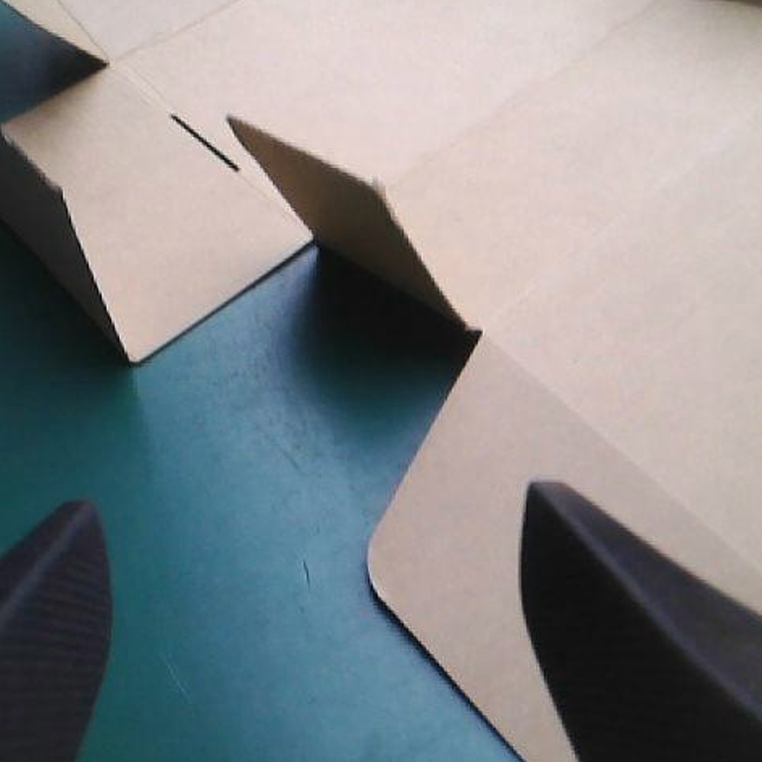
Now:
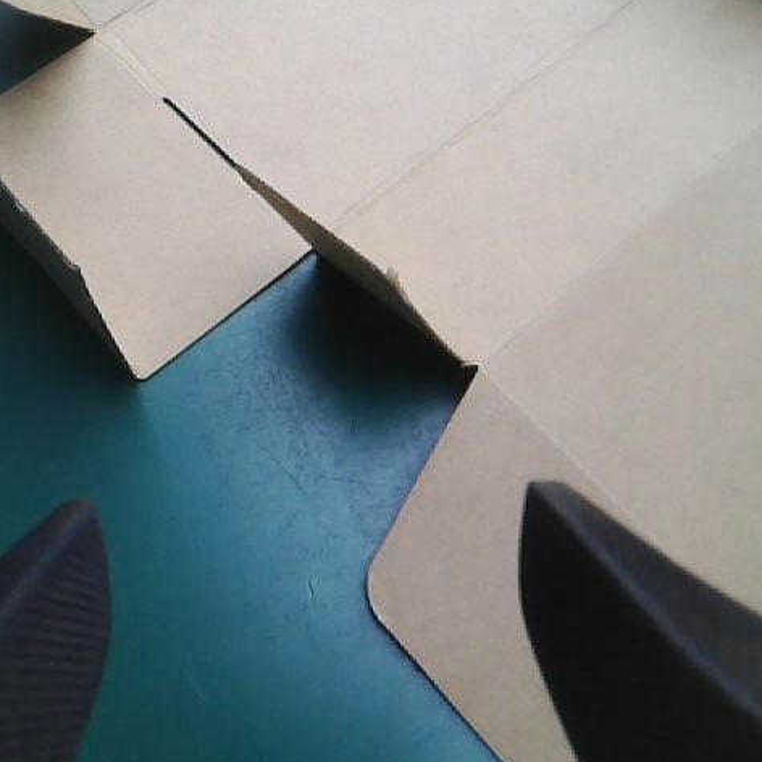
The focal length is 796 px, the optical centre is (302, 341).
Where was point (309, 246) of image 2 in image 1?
[309, 233]
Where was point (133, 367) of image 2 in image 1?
[128, 351]
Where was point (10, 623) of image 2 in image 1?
on the gripper
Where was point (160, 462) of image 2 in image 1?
[150, 443]
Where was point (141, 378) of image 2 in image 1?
[135, 362]
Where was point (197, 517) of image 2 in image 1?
[186, 496]
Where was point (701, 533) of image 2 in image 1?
[738, 504]
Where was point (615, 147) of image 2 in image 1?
[619, 140]
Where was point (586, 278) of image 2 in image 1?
[596, 257]
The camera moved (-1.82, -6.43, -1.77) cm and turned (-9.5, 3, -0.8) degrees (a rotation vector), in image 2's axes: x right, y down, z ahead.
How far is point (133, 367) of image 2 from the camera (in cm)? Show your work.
In image 1: (128, 351)
Lens distortion: small
With the camera's turn undone = (128, 351) rotated by (9.5, -3, 0.8) degrees = (82, 214)
Shift in y = 214 − 367 = -153 px
Pixels from centre = 214 − 341 = -127 px
Depth = (focal length × move down − pixels from centre × move ahead) / shift = (796 × (-6.43) − (-127) × (-1.77)) / (-153) = (-5118.28 − 224.79) / (-153) = -5343.07 / (-153) = 34.9 cm
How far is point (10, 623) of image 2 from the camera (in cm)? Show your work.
In image 1: it moves with the camera, so can't triangulate
Depth by eye ≈ 8.6 cm
